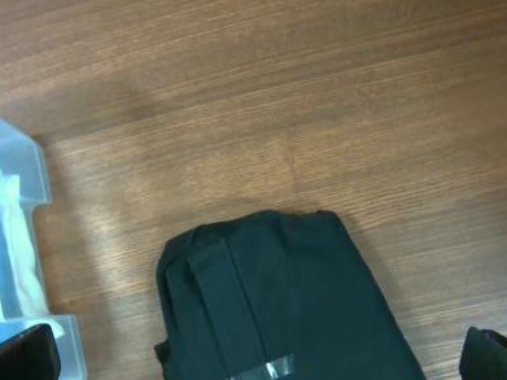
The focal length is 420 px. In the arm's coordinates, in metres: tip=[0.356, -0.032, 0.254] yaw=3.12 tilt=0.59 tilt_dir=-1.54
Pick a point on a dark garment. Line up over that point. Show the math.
Dark garment: pixel (269, 291)
Going straight down, the gripper lands at: (281, 286)
Error right in the image ~ -0.009 m
Error up in the image ~ -0.003 m
Image right, in the arm's axes = (cos(yaw), sin(yaw)) = (cos(3.12), sin(3.12)) = (-1.000, 0.022)
Image up, in the arm's axes = (-sin(yaw), cos(yaw)) = (-0.022, -1.000)
Move = error right * image right + error up * image up = -0.009 * (-1.000, 0.022) + (-0.003) * (-0.022, -1.000) = (0.009, 0.003) m
New position = tip + move = (0.356, -0.032) + (0.009, 0.003) = (0.365, -0.029) m
Length of the move = sqrt(0.009**2 + 0.003**2) = 0.009 m
Already lined up (within 0.02 m)? 0.009 < 0.02, so yes
